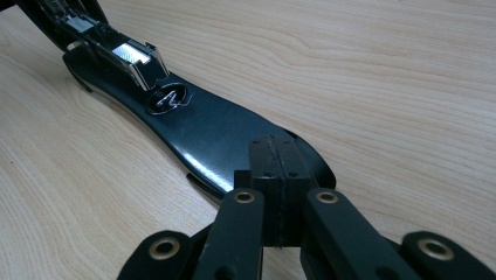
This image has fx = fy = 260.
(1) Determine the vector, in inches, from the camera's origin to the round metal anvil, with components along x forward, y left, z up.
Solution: (6.5, 2.1, 1.1)
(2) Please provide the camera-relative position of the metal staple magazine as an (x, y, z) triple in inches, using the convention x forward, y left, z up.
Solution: (6.0, 2.7, 1.9)
